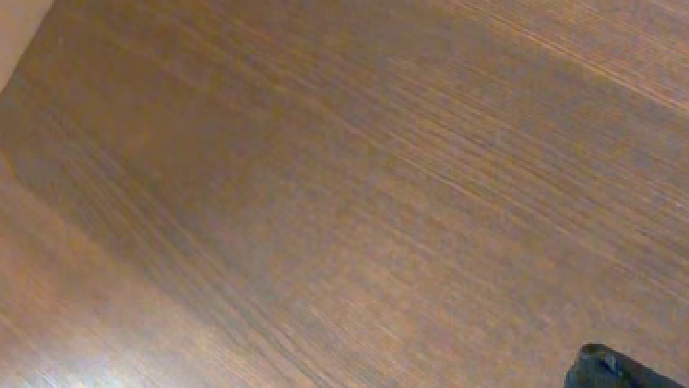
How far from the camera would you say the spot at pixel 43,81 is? 0.497 m
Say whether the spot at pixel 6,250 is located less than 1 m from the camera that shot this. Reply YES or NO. YES
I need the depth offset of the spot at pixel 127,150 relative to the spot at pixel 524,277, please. 0.067 m
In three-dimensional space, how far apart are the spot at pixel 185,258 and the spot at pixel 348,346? 0.133 m
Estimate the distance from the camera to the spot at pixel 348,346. 0.420 m
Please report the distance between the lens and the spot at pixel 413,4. 0.442 m
